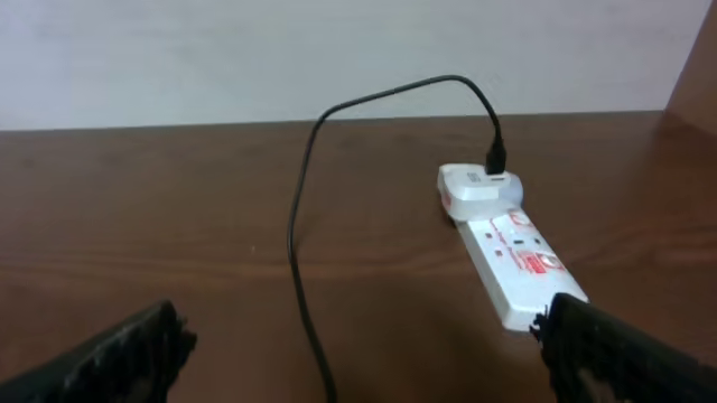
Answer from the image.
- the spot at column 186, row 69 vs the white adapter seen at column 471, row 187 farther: The spot at column 186, row 69.
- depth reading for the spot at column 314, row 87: 57.1 cm.
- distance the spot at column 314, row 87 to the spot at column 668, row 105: 58.8 cm.
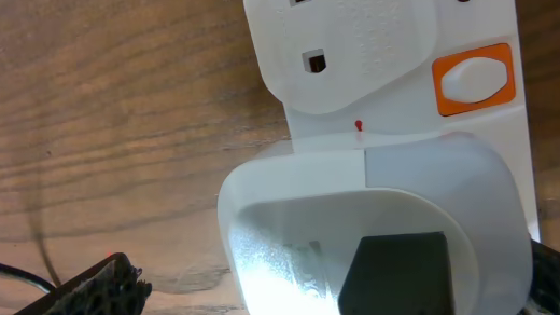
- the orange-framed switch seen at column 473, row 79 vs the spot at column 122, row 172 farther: The spot at column 122, row 172.
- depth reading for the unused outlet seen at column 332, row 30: 9.0 cm.
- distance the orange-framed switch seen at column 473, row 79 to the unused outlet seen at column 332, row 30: 3.8 cm.
